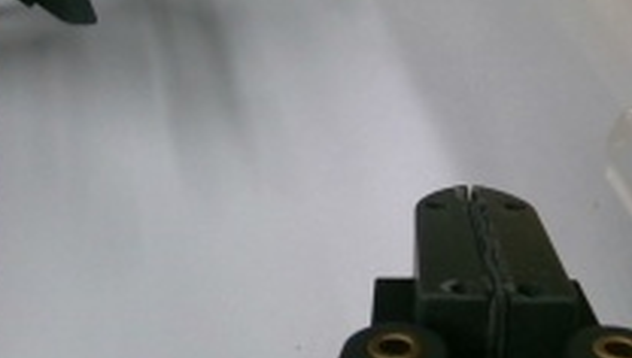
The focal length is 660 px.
Operator: What distance separates pixel [259, 210] from the camera, in inches? Return JSON.
Robot: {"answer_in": 11.7}
Operator: How far apart, point to point, are pixel [205, 341] and pixel [68, 283], in inches? Return JSON.
Robot: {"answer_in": 3.2}
Operator: Give me the depth of pixel [311, 283]. Answer in inches. Return JSON.
Robot: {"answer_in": 10.5}
Operator: Depth of pixel [259, 347] from the viewer, in inches? Return JSON.
Robot: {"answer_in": 10.3}
Operator: Nearer to camera: pixel [597, 238], or pixel [600, 53]? Return JSON.
Robot: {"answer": "pixel [597, 238]"}
Operator: depth from camera for pixel [68, 283]
Answer in inches. Return JSON.
Robot: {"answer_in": 12.3}
Operator: Between pixel [259, 210] and pixel [597, 238], what's the distance, in inches? Return JSON.
Robot: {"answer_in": 5.6}
